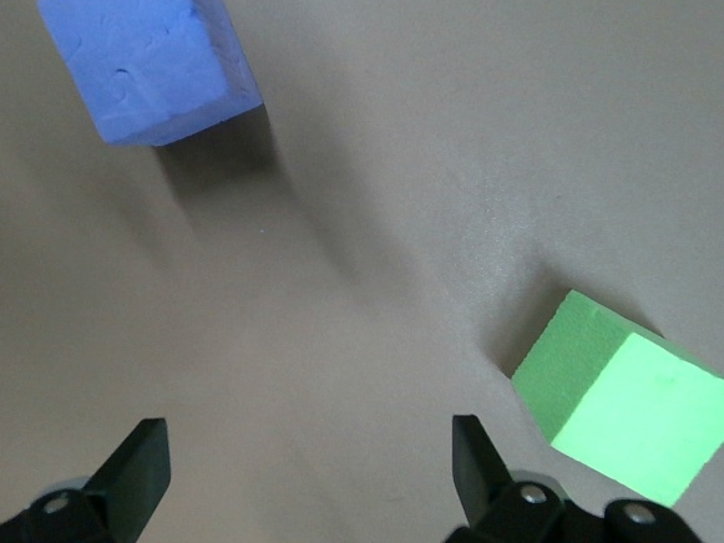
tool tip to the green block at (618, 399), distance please 13.0 cm
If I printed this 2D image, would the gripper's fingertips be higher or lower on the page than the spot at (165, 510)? higher
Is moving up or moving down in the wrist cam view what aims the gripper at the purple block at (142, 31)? up
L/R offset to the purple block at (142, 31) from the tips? left: 6.7 cm
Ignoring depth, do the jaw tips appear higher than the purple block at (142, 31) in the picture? no
